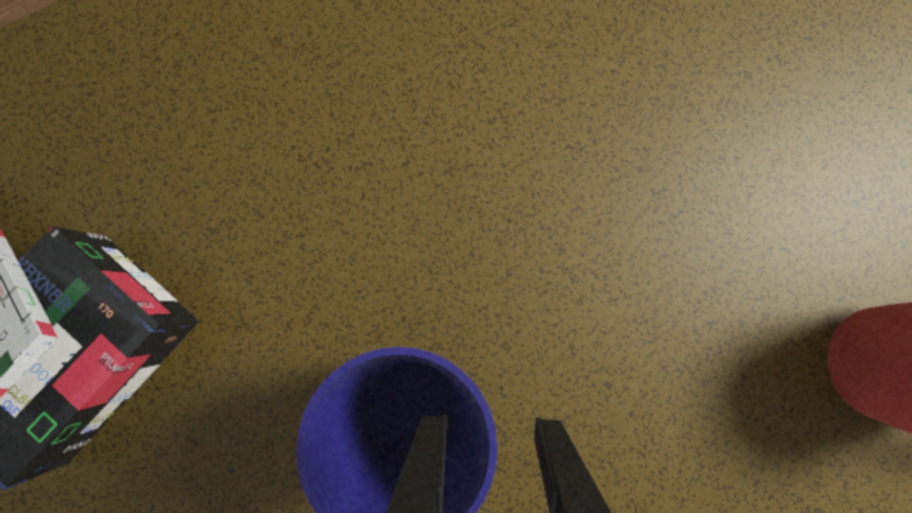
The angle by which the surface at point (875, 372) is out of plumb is 3°.
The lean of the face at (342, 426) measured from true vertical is 9°.
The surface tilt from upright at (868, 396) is 5°.
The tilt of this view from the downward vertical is 6°.
